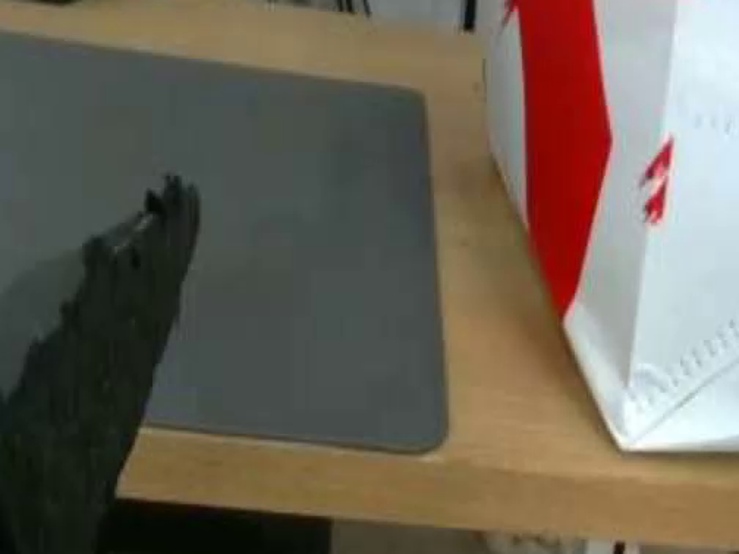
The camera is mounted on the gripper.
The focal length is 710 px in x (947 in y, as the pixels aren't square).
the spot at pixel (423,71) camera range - 27 in.
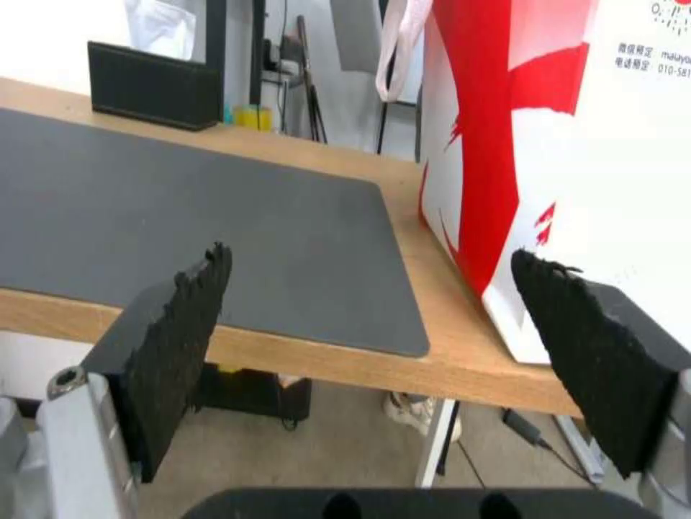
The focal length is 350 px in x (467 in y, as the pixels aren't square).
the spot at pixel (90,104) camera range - 28 in.
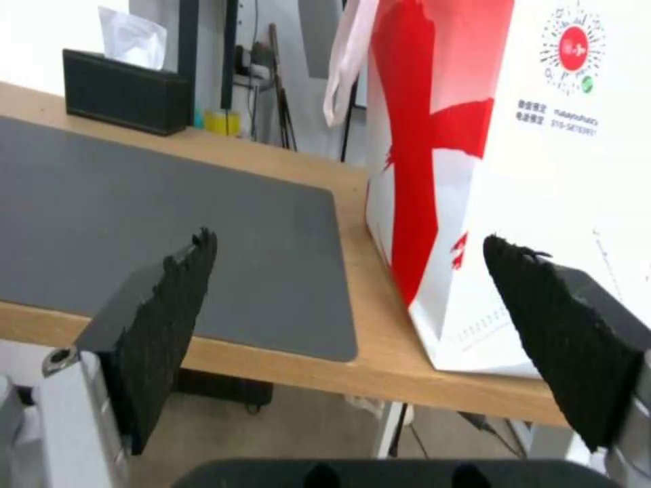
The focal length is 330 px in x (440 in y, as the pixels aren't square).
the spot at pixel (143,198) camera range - 17 in.
